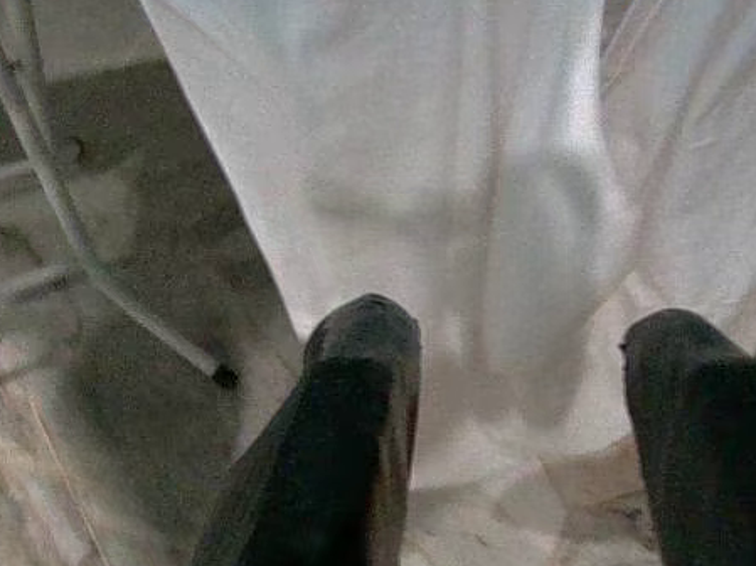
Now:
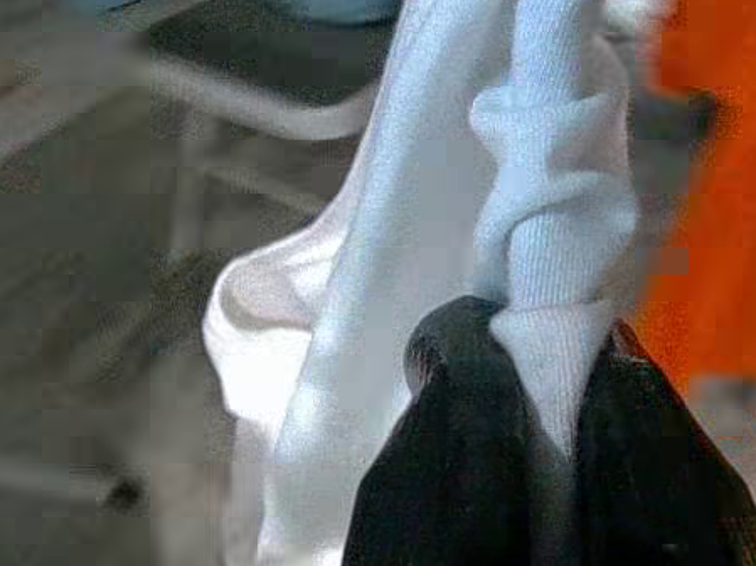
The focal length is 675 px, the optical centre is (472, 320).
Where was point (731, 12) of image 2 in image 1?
out of view
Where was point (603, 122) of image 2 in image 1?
moved
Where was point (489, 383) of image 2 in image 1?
on the gripper
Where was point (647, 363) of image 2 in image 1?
on the gripper
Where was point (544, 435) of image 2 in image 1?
moved
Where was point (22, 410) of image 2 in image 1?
[167, 268]
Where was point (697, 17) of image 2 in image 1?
out of view
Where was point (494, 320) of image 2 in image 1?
moved
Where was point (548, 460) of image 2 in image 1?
moved
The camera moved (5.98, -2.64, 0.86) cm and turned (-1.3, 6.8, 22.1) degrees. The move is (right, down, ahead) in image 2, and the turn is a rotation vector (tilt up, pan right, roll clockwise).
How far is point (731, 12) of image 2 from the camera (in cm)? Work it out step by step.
Match in image 1: out of view, so can't triangulate
Estimated depth ≈ 46.0 cm
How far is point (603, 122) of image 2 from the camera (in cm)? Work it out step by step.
Match in image 1: it moved, so can't triangulate
Estimated depth ≈ 7.9 cm
